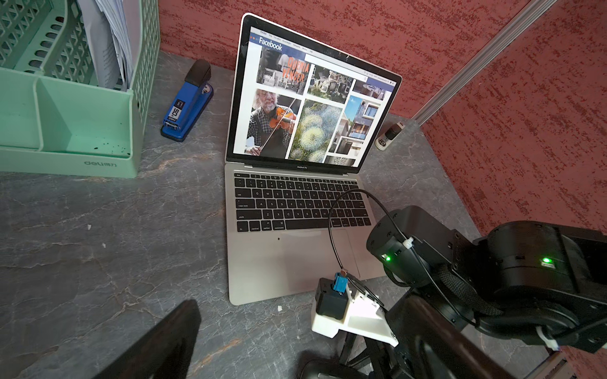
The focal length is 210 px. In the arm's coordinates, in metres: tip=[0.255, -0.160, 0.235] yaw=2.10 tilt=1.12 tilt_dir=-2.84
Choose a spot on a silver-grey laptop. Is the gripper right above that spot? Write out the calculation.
Silver-grey laptop: at (313, 98)
Going straight down, the gripper lands at: (225, 332)
Gap right in the picture ≈ 0.066 m
Gap up in the picture ≈ 0.313 m
Picture right, in the arm's axes = (cos(yaw), sin(yaw)) = (cos(2.10), sin(2.10)) = (-0.505, 0.863)
Picture up, in the arm's axes = (-sin(yaw), cos(yaw)) = (-0.863, -0.505)
Move = gap right · picture right + gap up · picture up = 0.066 · (-0.505, 0.863) + 0.313 · (-0.863, -0.505) = (-0.303, -0.101) m
Goal = tip + move = (0.255, -0.160) + (-0.303, -0.101) = (-0.048, -0.261) m
Length of the move = √((-0.303)² + (-0.101)²) = 0.319 m
Lined up (within 0.02 m)? 0.319 ≥ 0.02, so no
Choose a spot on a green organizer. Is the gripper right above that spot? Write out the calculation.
Green organizer: at (72, 125)
Going straight down, the gripper lands at: (225, 332)
Gap right in the picture ≈ -0.245 m
Gap up in the picture ≈ 0.217 m
Picture right, in the arm's axes = (cos(yaw), sin(yaw)) = (cos(2.10), sin(2.10)) = (-0.505, 0.863)
Picture up, in the arm's axes = (-sin(yaw), cos(yaw)) = (-0.863, -0.505)
Move = gap right · picture right + gap up · picture up = -0.245 · (-0.505, 0.863) + 0.217 · (-0.863, -0.505) = (-0.064, -0.321) m
Goal = tip + move = (0.255, -0.160) + (-0.064, -0.321) = (0.191, -0.481) m
Length of the move = √((-0.064)² + (-0.321)²) = 0.327 m
Lined up (within 0.02 m)? 0.327 ≥ 0.02, so no
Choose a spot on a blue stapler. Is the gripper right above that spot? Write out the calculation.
Blue stapler: at (193, 98)
Going straight down, the gripper lands at: (225, 332)
Gap right in the picture ≈ -0.121 m
Gap up in the picture ≈ 0.313 m
Picture right, in the arm's axes = (cos(yaw), sin(yaw)) = (cos(2.10), sin(2.10)) = (-0.505, 0.863)
Picture up, in the arm's axes = (-sin(yaw), cos(yaw)) = (-0.863, -0.505)
Move = gap right · picture right + gap up · picture up = -0.121 · (-0.505, 0.863) + 0.313 · (-0.863, -0.505) = (-0.209, -0.262) m
Goal = tip + move = (0.255, -0.160) + (-0.209, -0.262) = (0.046, -0.422) m
Length of the move = √((-0.209)² + (-0.262)²) = 0.335 m
Lined up (within 0.02 m)? 0.335 ≥ 0.02, so no
